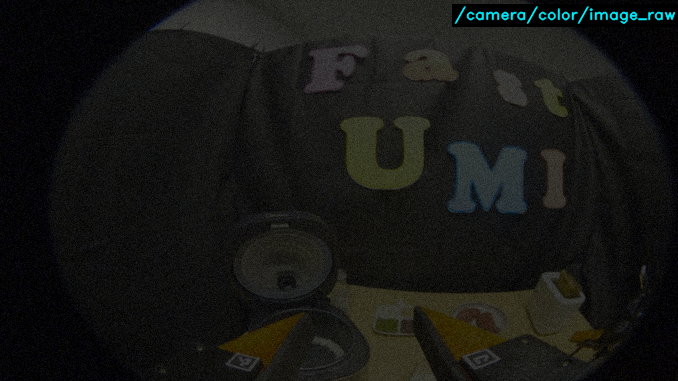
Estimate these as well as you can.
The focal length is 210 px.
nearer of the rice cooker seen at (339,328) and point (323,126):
the rice cooker seen at (339,328)
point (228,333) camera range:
73 centimetres
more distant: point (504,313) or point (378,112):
point (378,112)
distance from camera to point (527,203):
64 centimetres
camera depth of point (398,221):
80 centimetres
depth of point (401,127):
78 centimetres
